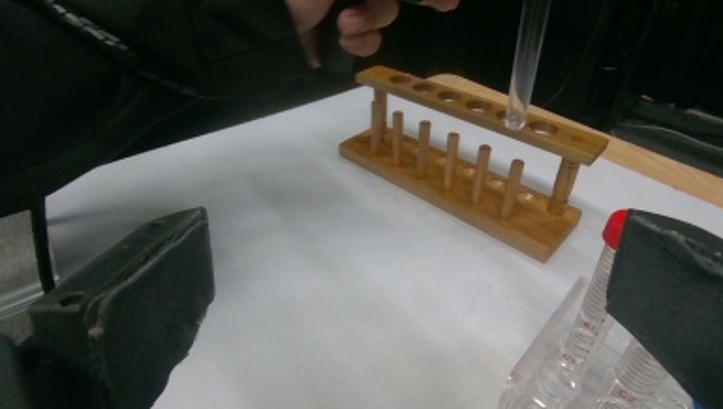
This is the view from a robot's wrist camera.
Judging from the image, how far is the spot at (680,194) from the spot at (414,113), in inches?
I'd say 11.8 in.
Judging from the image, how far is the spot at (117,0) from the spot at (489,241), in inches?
I'd say 12.4 in.
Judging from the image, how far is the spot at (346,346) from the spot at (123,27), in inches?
I'd say 9.4 in.
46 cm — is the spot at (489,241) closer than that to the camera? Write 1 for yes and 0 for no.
1
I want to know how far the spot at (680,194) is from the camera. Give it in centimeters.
I'd estimate 39.0 cm.
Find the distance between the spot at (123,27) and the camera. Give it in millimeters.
It's about 237 mm away.
